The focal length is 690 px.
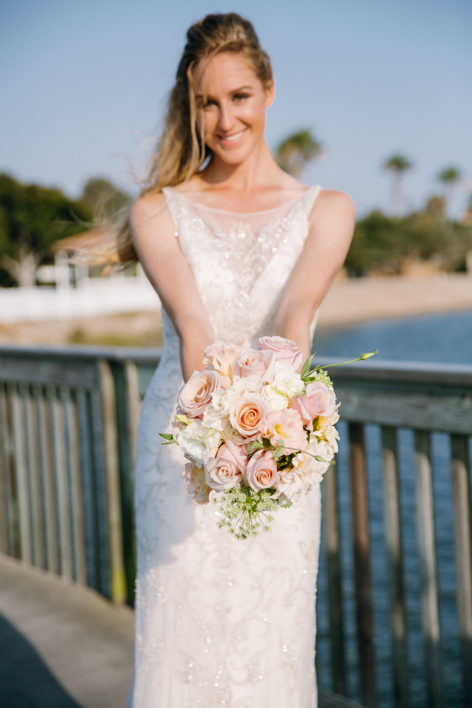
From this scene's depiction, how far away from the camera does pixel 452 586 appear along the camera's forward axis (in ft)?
18.5

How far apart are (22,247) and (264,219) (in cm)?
4244

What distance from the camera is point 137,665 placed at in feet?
6.03

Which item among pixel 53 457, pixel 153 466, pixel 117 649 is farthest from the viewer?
pixel 53 457

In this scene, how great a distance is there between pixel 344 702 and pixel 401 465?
6230 mm

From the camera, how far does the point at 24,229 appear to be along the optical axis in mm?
40750

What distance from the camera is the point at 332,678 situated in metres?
2.53

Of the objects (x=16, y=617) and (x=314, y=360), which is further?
(x=16, y=617)

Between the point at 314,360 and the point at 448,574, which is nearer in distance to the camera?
the point at 314,360

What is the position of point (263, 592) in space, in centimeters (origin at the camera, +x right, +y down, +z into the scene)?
(7, 61, 176)

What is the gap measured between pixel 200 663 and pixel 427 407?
0.95 meters

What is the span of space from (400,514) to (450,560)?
4081 millimetres

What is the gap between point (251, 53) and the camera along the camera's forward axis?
6.26 ft

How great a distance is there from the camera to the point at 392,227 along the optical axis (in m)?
60.6

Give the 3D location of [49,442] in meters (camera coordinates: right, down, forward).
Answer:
(-0.95, 0.45, 3.50)

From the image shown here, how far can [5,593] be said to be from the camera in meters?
3.41

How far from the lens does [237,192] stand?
2068 mm

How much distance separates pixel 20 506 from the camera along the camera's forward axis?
146 inches

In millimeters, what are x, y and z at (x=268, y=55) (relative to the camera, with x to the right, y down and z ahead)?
(94, -869, 2010)

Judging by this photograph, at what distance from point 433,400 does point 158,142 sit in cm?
116

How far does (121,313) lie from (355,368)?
27552 mm

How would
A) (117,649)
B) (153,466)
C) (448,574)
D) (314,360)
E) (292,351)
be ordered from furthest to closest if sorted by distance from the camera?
(448,574)
(117,649)
(314,360)
(153,466)
(292,351)

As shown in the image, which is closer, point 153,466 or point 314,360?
point 153,466
